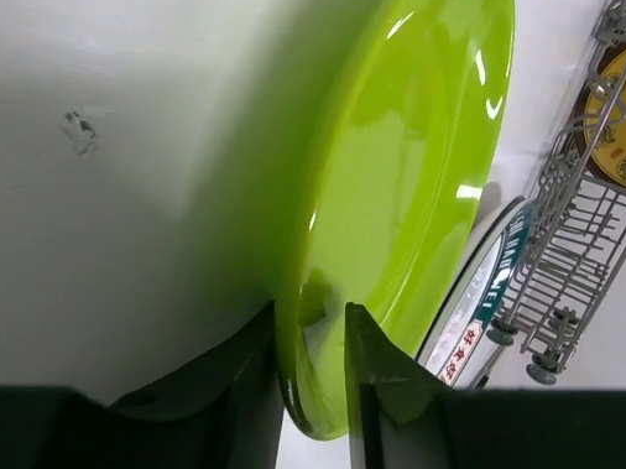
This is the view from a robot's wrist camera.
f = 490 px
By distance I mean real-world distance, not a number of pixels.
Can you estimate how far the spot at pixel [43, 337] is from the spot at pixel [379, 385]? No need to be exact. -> From the spot at pixel [379, 385] to the spot at pixel [43, 337] it is 2 inches.
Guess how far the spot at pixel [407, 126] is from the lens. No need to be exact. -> In this image, the depth of the spot at pixel [407, 126] is roughly 6 inches.
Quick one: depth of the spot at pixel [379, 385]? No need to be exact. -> The camera is separated from the spot at pixel [379, 385] by 3 inches.
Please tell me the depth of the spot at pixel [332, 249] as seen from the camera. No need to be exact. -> The camera's distance to the spot at pixel [332, 249] comes out to 6 inches.
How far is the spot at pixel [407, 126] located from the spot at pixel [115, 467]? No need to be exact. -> A straight line from the spot at pixel [407, 126] to the spot at pixel [115, 467] would be 5 inches long.
